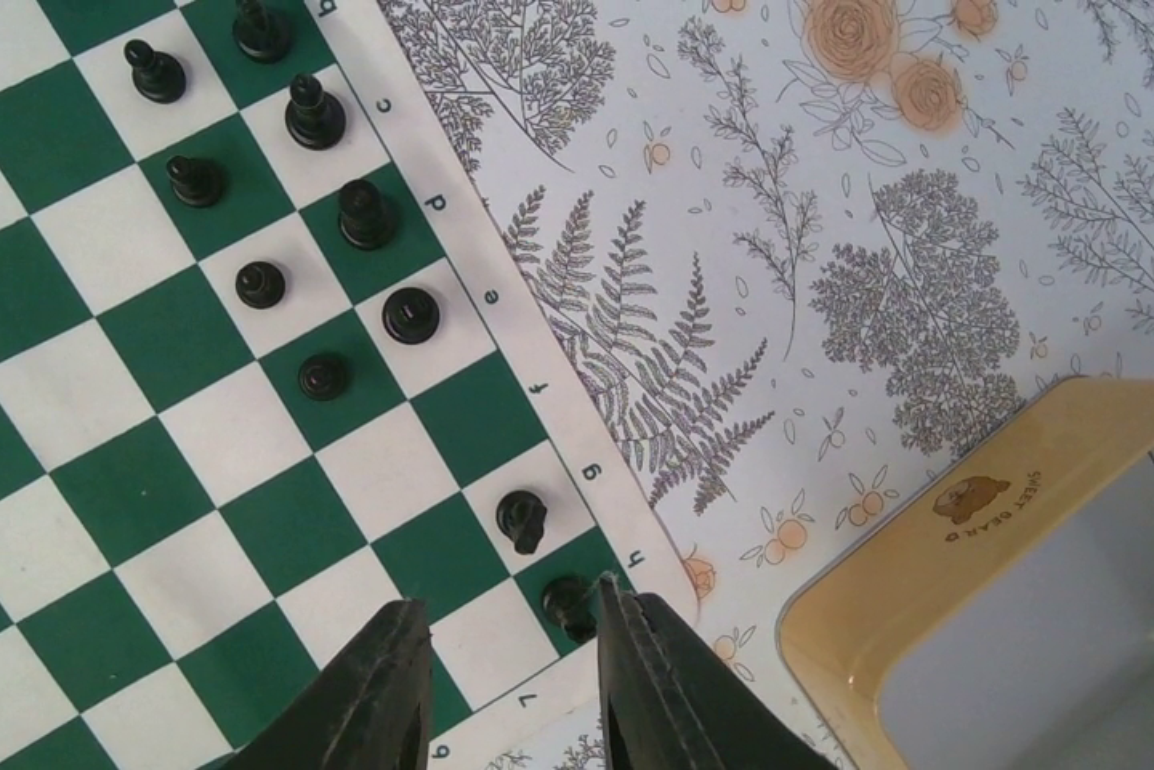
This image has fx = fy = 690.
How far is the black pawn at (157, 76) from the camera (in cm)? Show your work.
Physical span ~ 1.9 cm
Opposite edges: (125, 58), (183, 91)
Apparent span = sqrt((183 - 125)**2 + (91 - 58)**2) = 67 px
Depth = focal length * physical span / apparent span = 690 * 1.9 / 67 = 19.6 cm
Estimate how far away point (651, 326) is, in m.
0.26
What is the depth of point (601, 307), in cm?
25.3
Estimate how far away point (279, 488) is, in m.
0.23
